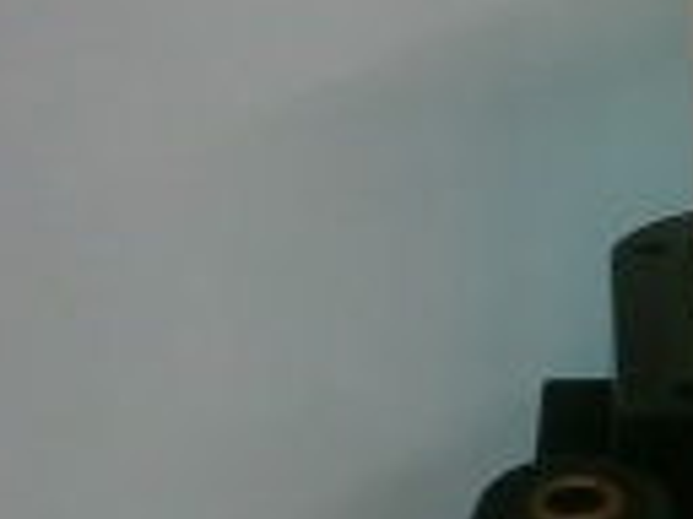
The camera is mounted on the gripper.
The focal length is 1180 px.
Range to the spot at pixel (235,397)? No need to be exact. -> 21cm
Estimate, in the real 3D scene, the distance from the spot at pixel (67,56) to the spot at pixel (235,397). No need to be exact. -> 9cm
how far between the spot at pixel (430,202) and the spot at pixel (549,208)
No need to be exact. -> 2cm
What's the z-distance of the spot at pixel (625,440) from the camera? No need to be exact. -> 8cm
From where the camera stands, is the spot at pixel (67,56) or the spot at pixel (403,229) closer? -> the spot at pixel (403,229)
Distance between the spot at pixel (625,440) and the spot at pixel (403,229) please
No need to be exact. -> 15cm
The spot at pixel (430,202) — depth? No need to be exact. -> 22cm
